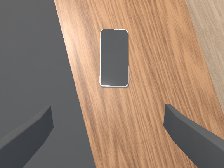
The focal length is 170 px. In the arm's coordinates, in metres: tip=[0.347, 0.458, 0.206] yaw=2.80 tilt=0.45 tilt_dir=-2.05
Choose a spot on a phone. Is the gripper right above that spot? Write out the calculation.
Phone: pixel (114, 57)
Spot straight below the gripper: (101, 114)
Error right in the picture ≈ 0.035 m
Error up in the picture ≈ 0.145 m
Picture right, in the arm's axes = (cos(yaw), sin(yaw)) = (cos(2.80), sin(2.80)) = (-0.942, 0.335)
Picture up, in the arm's axes = (-sin(yaw), cos(yaw)) = (-0.335, -0.942)
Move = error right · picture right + error up · picture up = 0.035 · (-0.942, 0.335) + 0.145 · (-0.335, -0.942) = (-0.082, -0.125) m
Target = tip + move = (0.347, 0.458) + (-0.082, -0.125) = (0.265, 0.333) m
Length of the move = √((-0.082)² + (-0.125)²) = 0.149 m
Lined up (within 0.02 m)? 0.149 ≥ 0.02, so no
